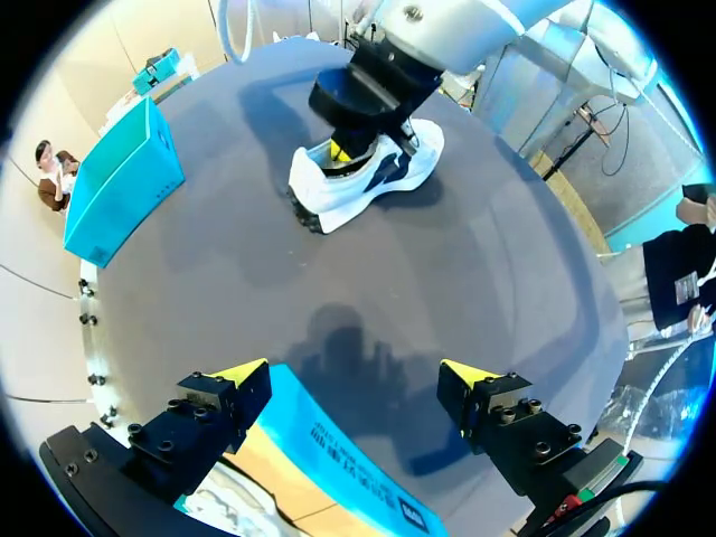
* **nearer item, the shoebox at x=337, y=459 vs pixel x=429, y=427:** The shoebox at x=337, y=459
* **distance between the shoebox at x=337, y=459 and pixel x=272, y=254:** 27.5 cm
* **deeper object, pixel x=508, y=267 vs pixel x=294, y=77:** Pixel x=294, y=77
